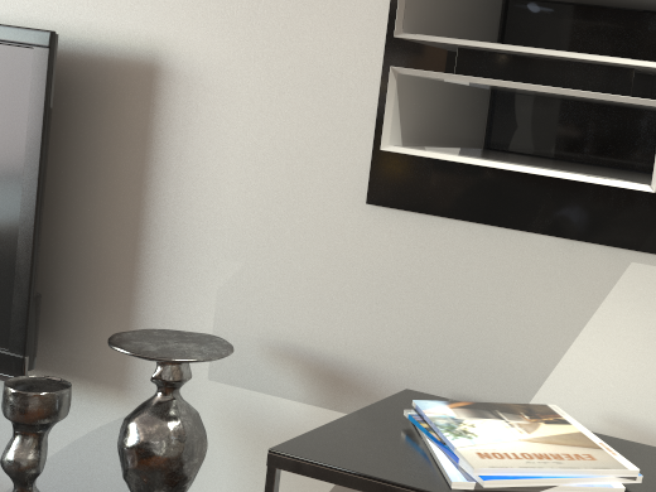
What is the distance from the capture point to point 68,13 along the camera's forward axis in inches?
93.3

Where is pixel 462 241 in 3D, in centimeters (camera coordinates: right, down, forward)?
(24, -1, 198)

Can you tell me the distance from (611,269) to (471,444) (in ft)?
1.46

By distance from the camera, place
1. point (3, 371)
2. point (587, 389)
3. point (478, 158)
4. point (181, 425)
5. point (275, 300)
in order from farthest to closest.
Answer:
point (3, 371), point (275, 300), point (181, 425), point (587, 389), point (478, 158)

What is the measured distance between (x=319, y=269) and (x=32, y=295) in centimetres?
58

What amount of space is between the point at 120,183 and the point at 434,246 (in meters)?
0.70

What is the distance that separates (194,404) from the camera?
2284 mm

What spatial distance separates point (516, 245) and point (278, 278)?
0.49 meters

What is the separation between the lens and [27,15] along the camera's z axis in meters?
2.42

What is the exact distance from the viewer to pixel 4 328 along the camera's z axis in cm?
232

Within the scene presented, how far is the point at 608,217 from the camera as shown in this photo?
1.83m

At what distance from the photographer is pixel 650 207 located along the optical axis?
1790 mm

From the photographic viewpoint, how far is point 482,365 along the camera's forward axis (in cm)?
197

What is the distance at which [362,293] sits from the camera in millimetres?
2081

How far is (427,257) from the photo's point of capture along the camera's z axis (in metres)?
2.01

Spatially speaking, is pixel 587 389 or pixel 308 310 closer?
pixel 587 389

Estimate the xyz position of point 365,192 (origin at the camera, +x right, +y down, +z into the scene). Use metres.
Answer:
(0.07, -0.10, 2.06)

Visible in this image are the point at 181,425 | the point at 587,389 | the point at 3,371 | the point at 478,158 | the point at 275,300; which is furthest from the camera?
the point at 3,371

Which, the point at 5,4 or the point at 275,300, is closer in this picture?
the point at 275,300

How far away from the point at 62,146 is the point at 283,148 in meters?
0.52

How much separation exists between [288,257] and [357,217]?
17 centimetres

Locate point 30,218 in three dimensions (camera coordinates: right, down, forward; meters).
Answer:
(-0.56, -0.05, 2.26)

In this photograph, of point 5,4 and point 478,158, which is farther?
point 5,4
